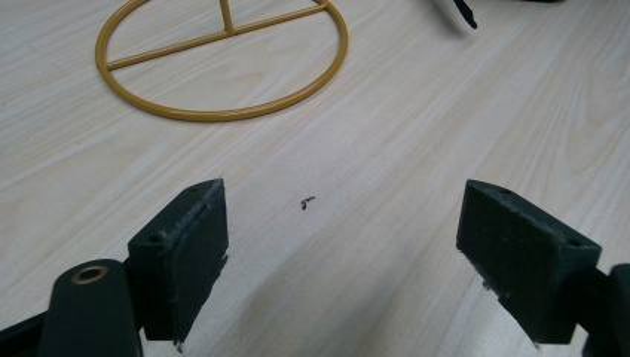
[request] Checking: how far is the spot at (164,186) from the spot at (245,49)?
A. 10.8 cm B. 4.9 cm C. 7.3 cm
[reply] A
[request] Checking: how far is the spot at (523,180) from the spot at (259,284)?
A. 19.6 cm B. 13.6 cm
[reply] B
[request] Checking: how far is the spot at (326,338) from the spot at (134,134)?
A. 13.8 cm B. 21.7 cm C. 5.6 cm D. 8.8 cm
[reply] A
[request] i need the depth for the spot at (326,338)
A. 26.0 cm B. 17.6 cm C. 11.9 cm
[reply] C
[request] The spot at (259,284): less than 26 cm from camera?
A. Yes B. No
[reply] A
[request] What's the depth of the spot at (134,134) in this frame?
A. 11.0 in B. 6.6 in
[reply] B
